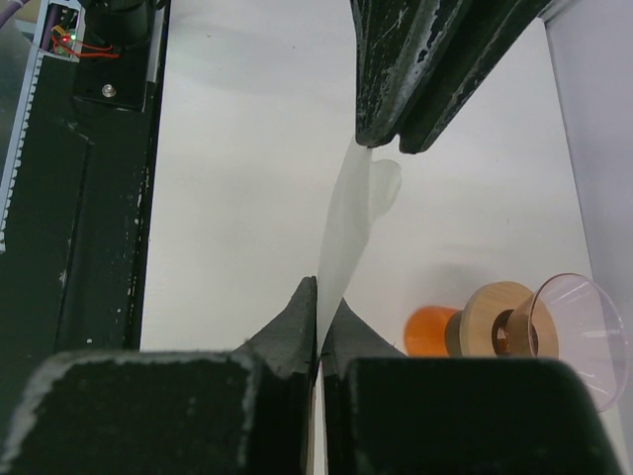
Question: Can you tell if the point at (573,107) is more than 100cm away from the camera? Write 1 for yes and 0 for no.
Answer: 0

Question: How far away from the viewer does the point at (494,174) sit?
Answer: 62.9cm.

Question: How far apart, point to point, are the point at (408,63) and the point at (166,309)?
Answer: 39.2cm.

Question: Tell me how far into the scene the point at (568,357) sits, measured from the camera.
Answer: 37.7cm.

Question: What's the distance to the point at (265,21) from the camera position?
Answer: 54.2cm.

